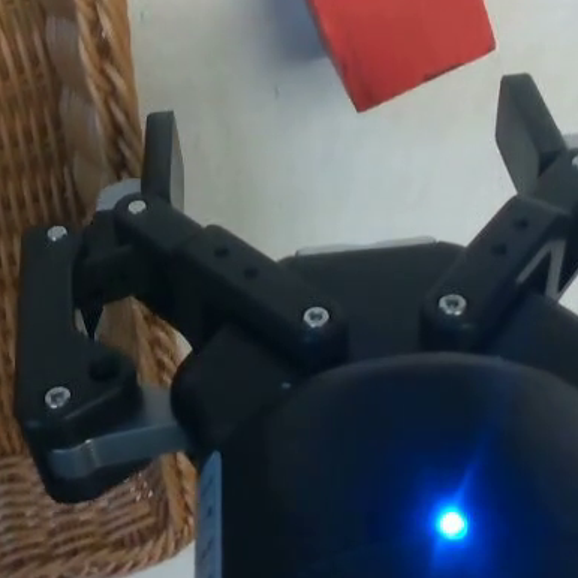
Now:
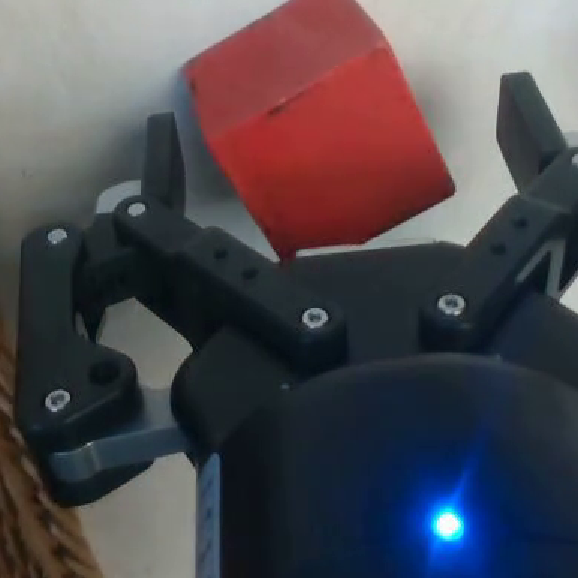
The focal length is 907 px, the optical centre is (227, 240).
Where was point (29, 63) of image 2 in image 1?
out of view
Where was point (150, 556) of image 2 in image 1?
hidden
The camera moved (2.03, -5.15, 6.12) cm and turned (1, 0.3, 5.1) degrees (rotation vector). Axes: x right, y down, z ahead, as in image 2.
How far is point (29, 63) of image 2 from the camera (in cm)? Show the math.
Same point in image 1: out of view, so can't triangulate
Estimated depth: about 24.4 cm
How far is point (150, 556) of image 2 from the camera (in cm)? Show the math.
Same point in image 1: hidden, so can't triangulate
Estimated depth: about 36.0 cm
